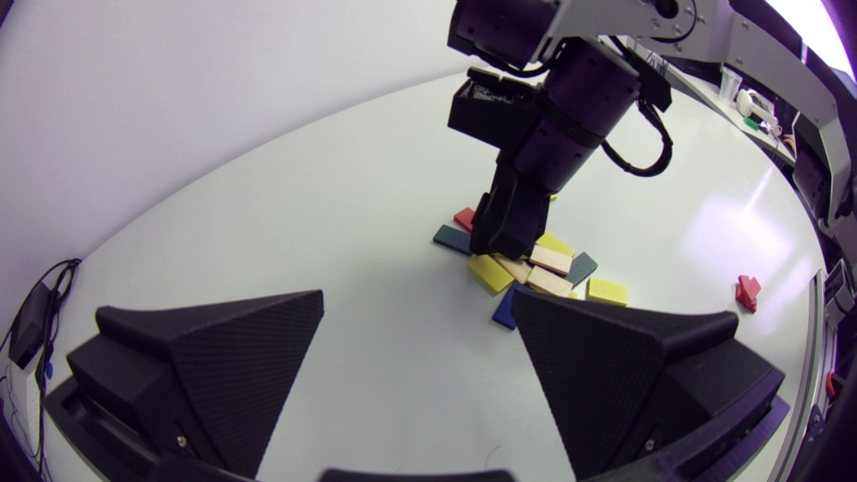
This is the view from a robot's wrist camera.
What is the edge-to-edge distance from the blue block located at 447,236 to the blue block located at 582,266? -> Approximately 9.5 cm
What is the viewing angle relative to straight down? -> Approximately 40 deg
